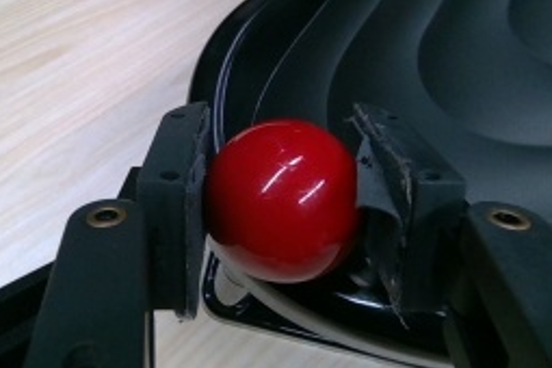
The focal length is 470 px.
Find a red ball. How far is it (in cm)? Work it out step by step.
Position in the image: (282, 198)
Edge pixels: (283, 120), (283, 282)
Apparent size = 282 − 120 = 162 px
Actual size ≈ 3.2 cm
Depth = focal length × actual size / apparent size = 470 × 3.2 / 162 = 9.3 cm
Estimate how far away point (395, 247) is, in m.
0.08
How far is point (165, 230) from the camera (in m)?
0.08
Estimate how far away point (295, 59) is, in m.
0.17
